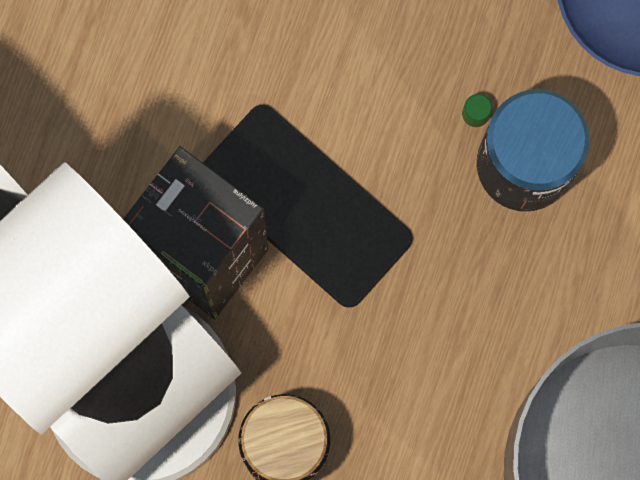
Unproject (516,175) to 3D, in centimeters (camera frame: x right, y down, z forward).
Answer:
(14.1, -4.6, 165.6)

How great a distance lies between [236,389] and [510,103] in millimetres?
301

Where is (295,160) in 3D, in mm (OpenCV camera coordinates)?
(-19, -60, 1759)

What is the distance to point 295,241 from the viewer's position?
1.751 m

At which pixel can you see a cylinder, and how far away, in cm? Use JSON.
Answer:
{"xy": [477, 110], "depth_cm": 174.8}

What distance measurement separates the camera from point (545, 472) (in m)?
1.732

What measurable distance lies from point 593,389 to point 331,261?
0.220 metres

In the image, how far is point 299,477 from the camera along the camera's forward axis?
1.613 metres

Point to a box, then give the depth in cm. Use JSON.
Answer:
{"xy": [200, 230], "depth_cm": 155.0}

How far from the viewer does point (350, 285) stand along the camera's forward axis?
1746 millimetres

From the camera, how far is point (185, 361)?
1516mm

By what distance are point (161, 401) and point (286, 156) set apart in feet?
1.008

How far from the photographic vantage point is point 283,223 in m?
1.753

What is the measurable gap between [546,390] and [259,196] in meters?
0.262

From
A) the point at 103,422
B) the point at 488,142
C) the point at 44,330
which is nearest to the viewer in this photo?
the point at 44,330

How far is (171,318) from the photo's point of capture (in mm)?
1513

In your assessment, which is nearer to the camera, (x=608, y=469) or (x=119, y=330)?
(x=119, y=330)

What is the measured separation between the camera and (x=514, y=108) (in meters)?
1.662

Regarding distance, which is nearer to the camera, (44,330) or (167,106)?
(44,330)
